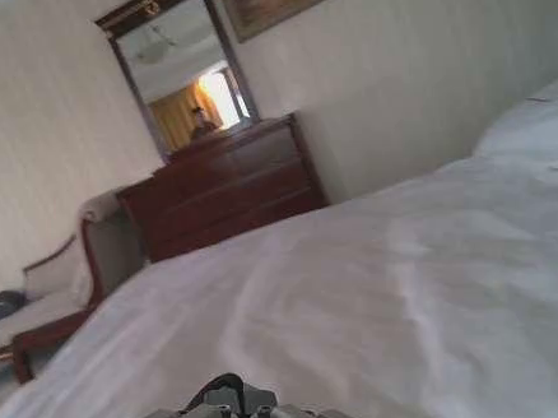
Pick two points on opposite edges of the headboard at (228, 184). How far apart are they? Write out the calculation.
True span ≈ 108.4 cm
Opposite edges: (131, 217), (309, 157)
Span in the image = √((309 - 131)² + (217 - 157)²) = 188 px
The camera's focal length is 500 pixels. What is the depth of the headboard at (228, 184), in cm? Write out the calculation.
Depth = focal length × true span / span in the image = 500 × 108.4 / 188 = 288.3 cm
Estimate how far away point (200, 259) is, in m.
1.335
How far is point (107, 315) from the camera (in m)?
1.231
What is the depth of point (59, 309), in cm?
305.9
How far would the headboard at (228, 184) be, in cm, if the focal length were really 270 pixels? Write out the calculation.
Depth = focal length × true span / span in the image = 270 × 108.4 / 188 = 155.7 cm
